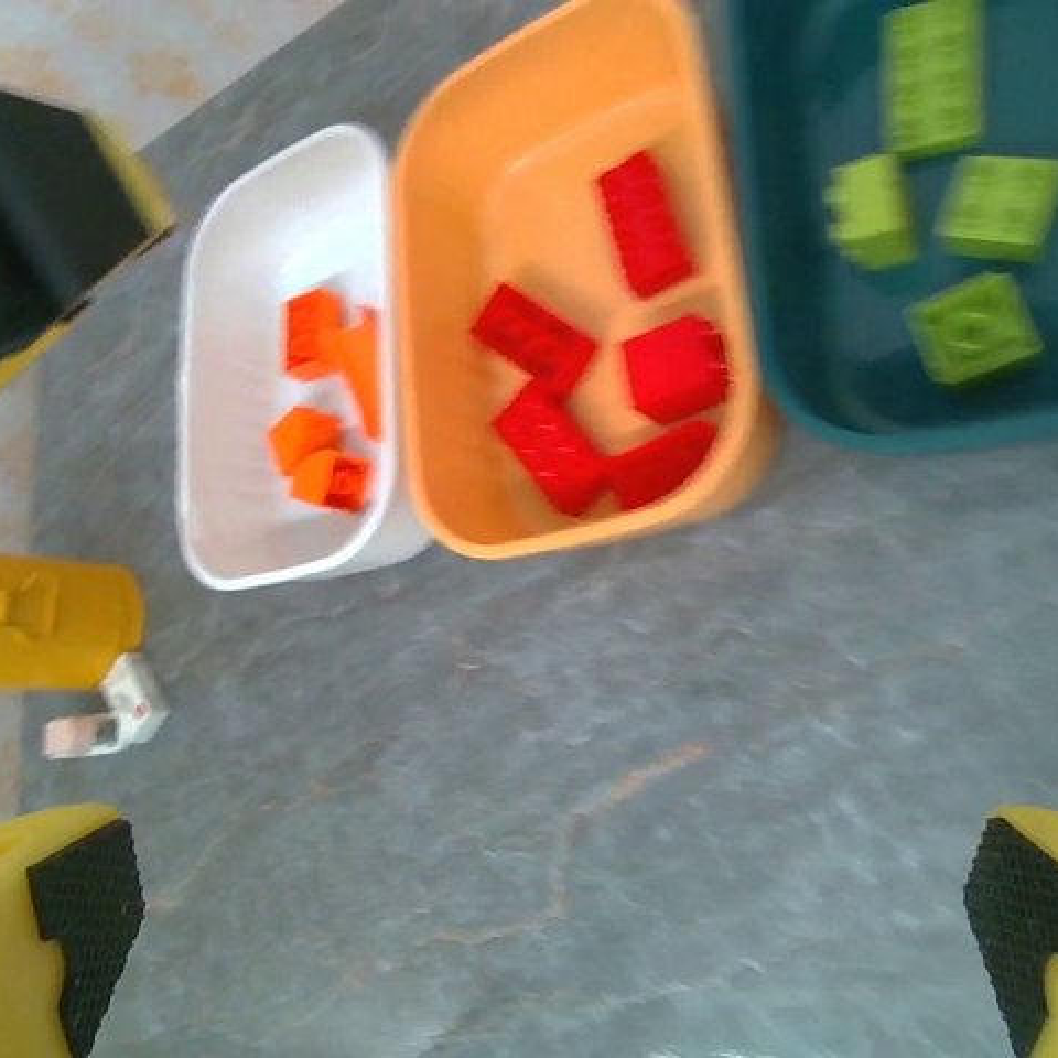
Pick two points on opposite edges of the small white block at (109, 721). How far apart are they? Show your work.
Actual span ≈ 7.3 cm
Edge pixels: (71, 757), (154, 681)
Apparent span = √((154 - 71)² + (757 - 681)²) = 113 px
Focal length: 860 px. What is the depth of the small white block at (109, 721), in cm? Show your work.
Distance = focal length · actual span / apparent span = 860 · 7.3 / 113 = 55.6 cm
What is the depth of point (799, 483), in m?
0.362
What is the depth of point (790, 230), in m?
0.352
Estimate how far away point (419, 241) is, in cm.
43.0
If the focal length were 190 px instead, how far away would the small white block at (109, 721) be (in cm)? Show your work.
Distance = focal length · actual span / apparent span = 190 · 7.3 / 113 = 12.3 cm
